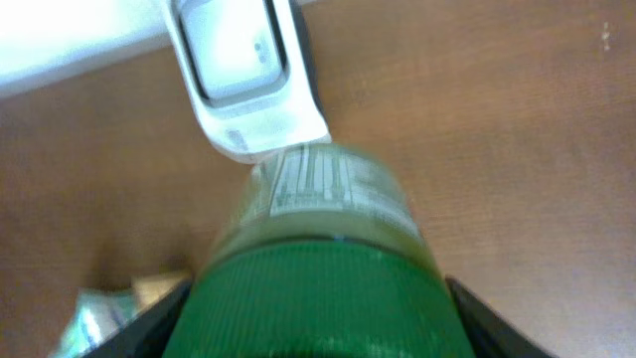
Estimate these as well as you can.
**Depth to the spot at pixel x=142, y=41, please. Roughly is fine.**
Roughly 0.34 m.

**Depth estimate for the spot at pixel x=380, y=36, please. Roughly is fine.**
Roughly 0.28 m.

**Quick check: how far is the spot at pixel x=380, y=36 from the spot at pixel x=463, y=129? Roughly is fine.**
Roughly 0.11 m.

**Measure the straight-line distance from the spot at pixel x=96, y=34 to the spot at pixel x=142, y=41. Roughly is fine.**
Roughly 0.04 m.

**Quick one: depth of the spot at pixel x=254, y=256? Roughly is fine.**
Roughly 0.07 m.

**What distance is there between the spot at pixel x=566, y=24 and the spot at pixel x=474, y=50? Roughly is fine.**
Roughly 0.06 m.

**How far into the scene is the spot at pixel x=566, y=24, counting from the camera? Roughly is fine.**
Roughly 0.23 m.

